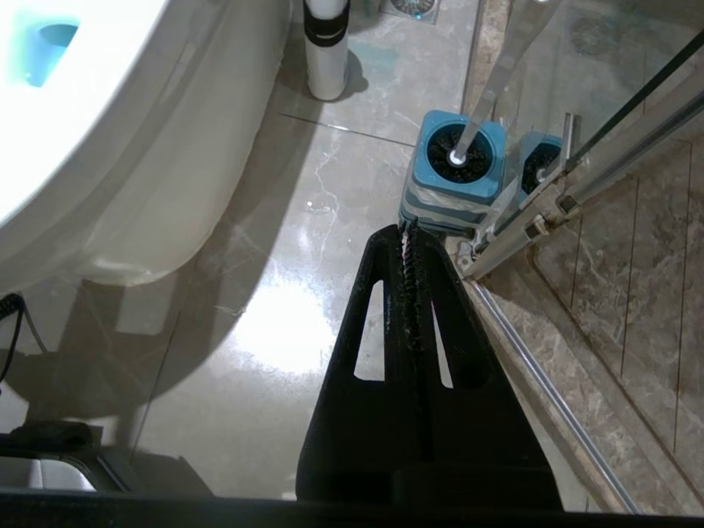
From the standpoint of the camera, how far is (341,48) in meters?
0.645

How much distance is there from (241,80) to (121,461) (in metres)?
0.458

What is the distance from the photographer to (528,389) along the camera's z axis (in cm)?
62.2

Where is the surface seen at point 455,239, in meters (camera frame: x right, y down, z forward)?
(0.142, -0.034, 0.654)

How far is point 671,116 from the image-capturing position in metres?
0.258

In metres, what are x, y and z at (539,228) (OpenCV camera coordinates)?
(0.168, -0.032, 0.423)

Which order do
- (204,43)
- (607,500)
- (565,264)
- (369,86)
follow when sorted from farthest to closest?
(369,86), (565,264), (607,500), (204,43)

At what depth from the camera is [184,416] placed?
2.072 feet

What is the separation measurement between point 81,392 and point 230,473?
0.230m

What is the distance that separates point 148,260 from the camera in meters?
0.612

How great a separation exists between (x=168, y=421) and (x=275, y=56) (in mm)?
560

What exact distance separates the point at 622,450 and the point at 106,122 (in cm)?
67.0

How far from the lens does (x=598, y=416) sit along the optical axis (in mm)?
598

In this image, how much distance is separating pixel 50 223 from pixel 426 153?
38.8cm

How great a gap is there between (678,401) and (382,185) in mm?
518

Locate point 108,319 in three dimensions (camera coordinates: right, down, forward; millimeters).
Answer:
(-341, 78, 659)

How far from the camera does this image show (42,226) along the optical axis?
11.80 inches

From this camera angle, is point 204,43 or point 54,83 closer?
point 54,83

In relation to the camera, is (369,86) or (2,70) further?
(369,86)

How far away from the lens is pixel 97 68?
299 mm

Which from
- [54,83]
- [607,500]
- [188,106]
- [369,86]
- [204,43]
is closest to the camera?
[54,83]

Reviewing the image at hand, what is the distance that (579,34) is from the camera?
800 mm

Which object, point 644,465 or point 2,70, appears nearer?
point 2,70
